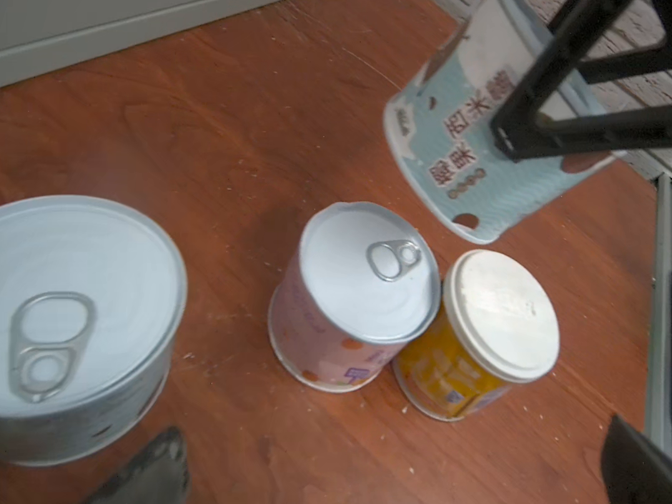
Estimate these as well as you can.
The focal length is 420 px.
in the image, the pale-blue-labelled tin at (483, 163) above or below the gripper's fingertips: above
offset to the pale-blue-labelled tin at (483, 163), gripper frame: 3.2 cm to the right, 3.3 cm up, 7.6 cm forward
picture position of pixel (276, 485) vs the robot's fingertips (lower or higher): lower
